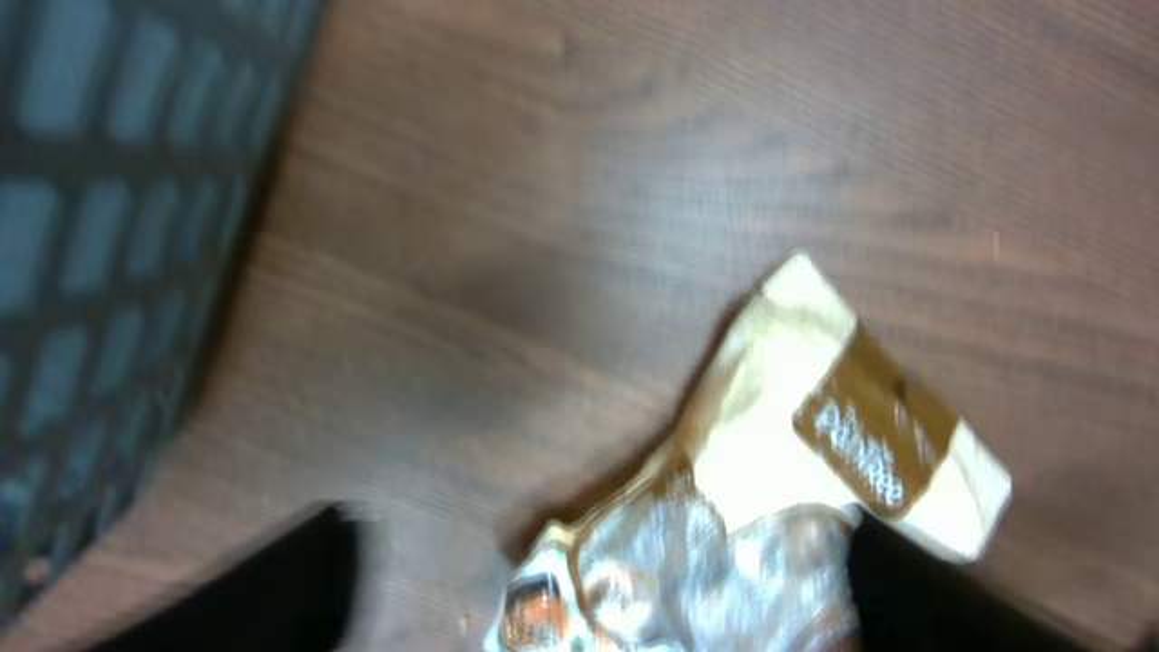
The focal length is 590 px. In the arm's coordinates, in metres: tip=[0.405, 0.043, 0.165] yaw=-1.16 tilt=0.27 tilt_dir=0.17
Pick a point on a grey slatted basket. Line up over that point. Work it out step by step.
Grey slatted basket: pixel (147, 82)
Where the gripper would land: (554, 329)
Error right in the picture: about -0.090 m
Error up in the picture: about 0.079 m
Picture right, in the arm's axes = (cos(yaw), sin(yaw)) = (cos(-1.16), sin(-1.16)) = (0.399, -0.917)
Picture up, in the arm's axes = (-sin(yaw), cos(yaw)) = (0.917, 0.399)
Move = error right * picture right + error up * picture up = -0.090 * (0.399, -0.917) + 0.079 * (0.917, 0.399) = (0.037, 0.114) m
Target = tip + move = (0.405, 0.043) + (0.037, 0.114) = (0.442, 0.157) m
Length of the move = sqrt(0.037^2 + 0.114^2) = 0.120 m
Lined up to begin with (within 0.02 m)? 0.120 >= 0.02, so no
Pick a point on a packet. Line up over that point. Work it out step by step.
Packet: pixel (698, 567)
Where the gripper would land: (554, 329)
Error right in the picture: about 0.061 m
Error up in the picture: about -0.098 m
Picture right, in the arm's axes = (cos(yaw), sin(yaw)) = (cos(-1.16), sin(-1.16)) = (0.399, -0.917)
Picture up, in the arm's axes = (-sin(yaw), cos(yaw)) = (0.917, 0.399)
Move = error right * picture right + error up * picture up = 0.061 * (0.399, -0.917) + (-0.098) * (0.917, 0.399) = (-0.066, -0.095) m
Target = tip + move = (0.405, 0.043) + (-0.066, -0.095) = (0.339, -0.052) m
Length of the move = sqrt((-0.066)^2 + (-0.095)^2) = 0.116 m
Lined up to begin with (within 0.02 m)? 0.116 >= 0.02, so no
